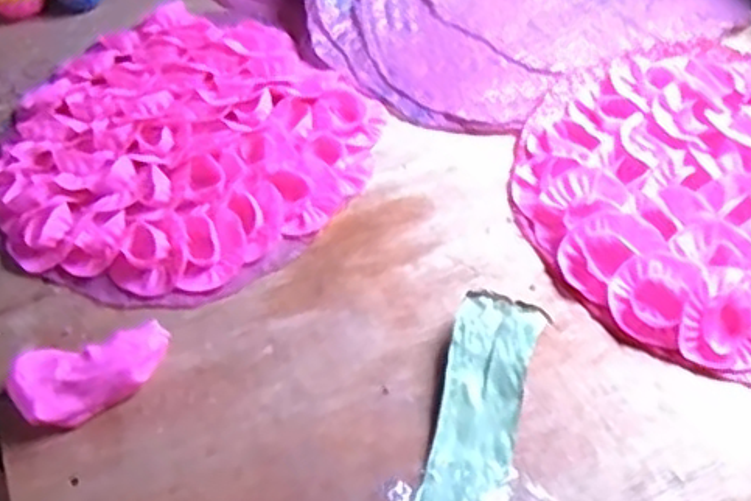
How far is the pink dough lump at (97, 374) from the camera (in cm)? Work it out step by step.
Endpoints: (5, 388), (167, 350)
True size ~ 11.4 cm
Size in the image = sqrt((167 - 5)**2 + (388 - 350)**2) = 166 px
Focal length ~ 900 px
Distance = focal length * true size / size in the image = 900 * 11.4 / 166 = 61.8 cm
